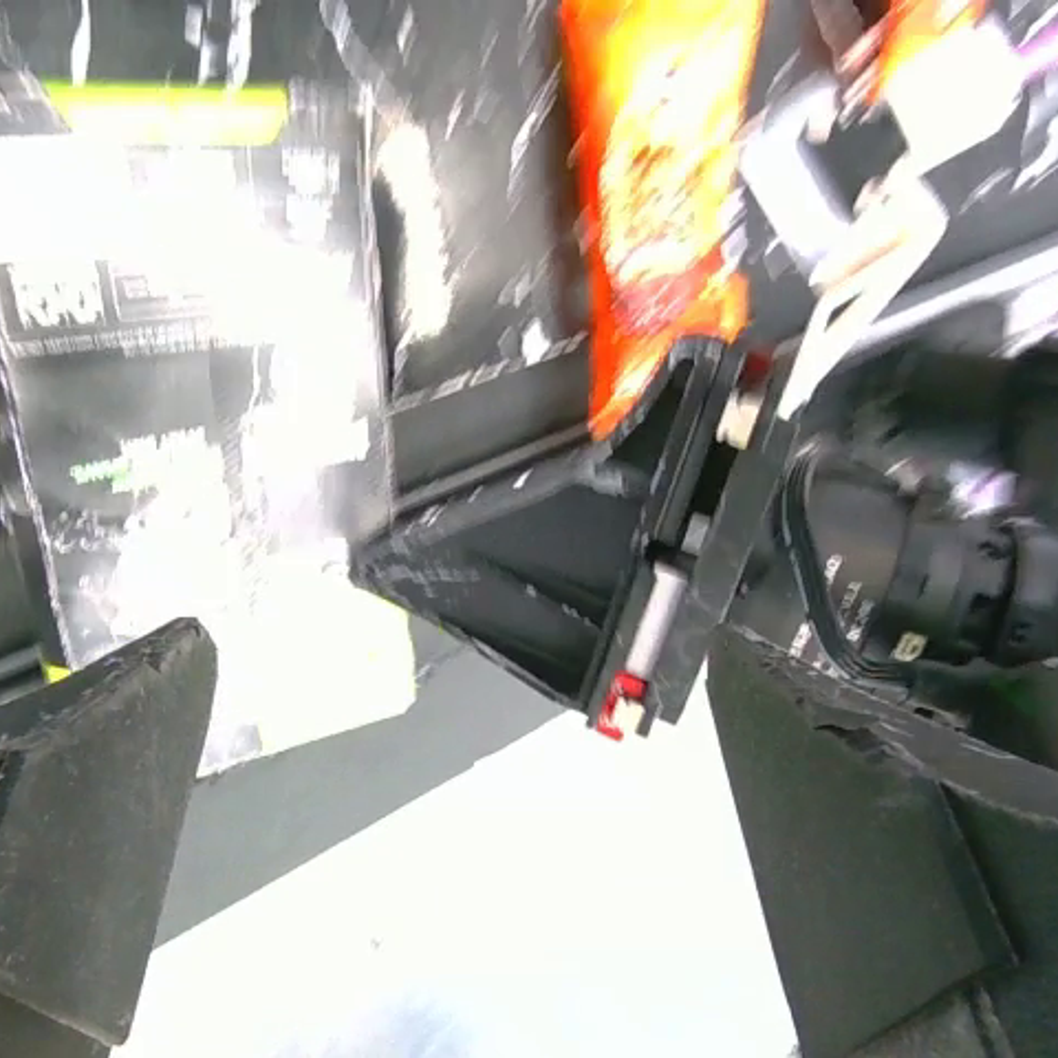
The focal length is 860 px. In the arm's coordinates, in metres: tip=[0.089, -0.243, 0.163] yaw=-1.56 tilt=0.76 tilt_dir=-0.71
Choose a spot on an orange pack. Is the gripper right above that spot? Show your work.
Orange pack: pixel (657, 67)
Going straight down, the gripper lands at: (258, 499)
Offset right in the picture ≈ 0.156 m
Offset up in the picture ≈ 0.128 m
Picture right, in the arm's axes = (cos(yaw), sin(yaw)) = (cos(-1.56), sin(-1.56)) = (0.011, -1.000)
Picture up, in the arm's axes = (-sin(yaw), cos(yaw)) = (1.000, 0.011)
Move = offset right × picture right + offset up × picture up = 0.156 × (0.011, -1.000) + 0.128 × (1.000, 0.011) = (0.130, -0.155) m
New position = tip + move = (0.089, -0.243) + (0.130, -0.155) = (0.219, -0.398) m
Length of the move = √(0.130² + (-0.155)²) = 0.202 m
Lined up (within 0.02 m)? 0.202 ≥ 0.02, so no
